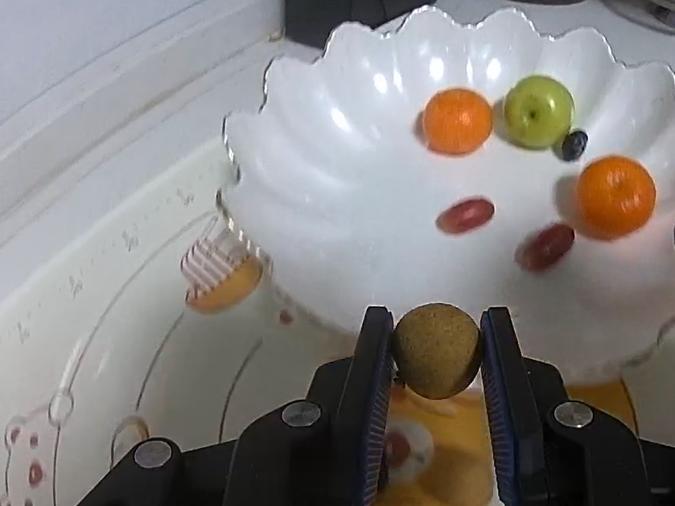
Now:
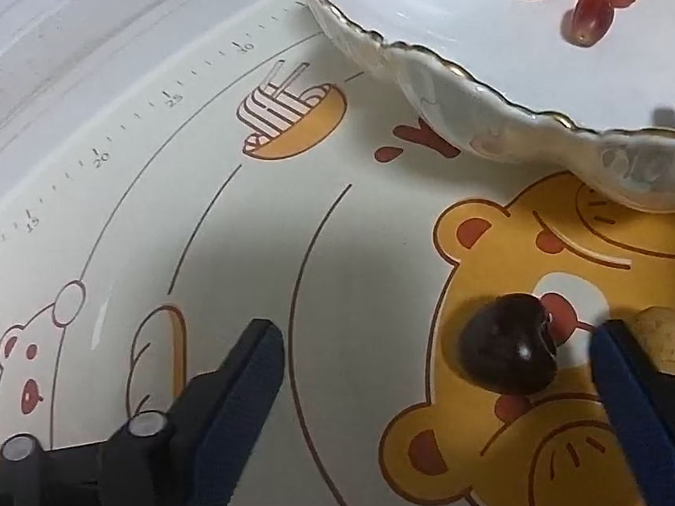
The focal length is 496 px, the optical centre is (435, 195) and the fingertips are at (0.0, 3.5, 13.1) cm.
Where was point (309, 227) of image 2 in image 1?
[231, 371]
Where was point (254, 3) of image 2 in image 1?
[196, 150]
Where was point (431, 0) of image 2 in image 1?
[334, 173]
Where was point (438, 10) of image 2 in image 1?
[339, 183]
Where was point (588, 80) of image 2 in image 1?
[449, 258]
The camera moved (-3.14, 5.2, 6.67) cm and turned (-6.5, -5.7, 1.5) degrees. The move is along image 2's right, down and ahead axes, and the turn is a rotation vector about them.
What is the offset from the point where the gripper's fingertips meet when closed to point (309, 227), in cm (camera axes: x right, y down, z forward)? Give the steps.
Same point in image 1: (231, 371)
Lens distortion: too large to triangulate
Estimated depth ≈ 17.2 cm
Right of the camera = (x − centre x) × depth ÷ focal length = (309 − 435) × 17.2 ÷ 496 = -4.4 cm
Down from the camera = (y − centre y) × depth ÷ focal length = (227 − 195) × 17.2 ÷ 496 = 1.1 cm
Offset = (right, down, depth) − fingertips = (-4.4, 1.1, 17.2) − (0.0, 3.5, 13.1) = (-4.4, -2.4, 4.1) cm
If I closed now, would that point be between the fingertips? no
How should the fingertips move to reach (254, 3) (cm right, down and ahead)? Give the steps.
Same point in image 1: (196, 150)
Lens distortion: too large to triangulate
Estimated depth ≈ 28.3 cm
Right of the camera ≈ -11.5 cm
Down from the camera ≈ -12.2 cm
Offset = (right, down, depth) − fingertips = (-11.5, -12.2, 28.3) − (0.0, 3.5, 13.1) = (-11.5, -15.7, 15.2) cm
If I closed now, would that point be between the fingertips? no
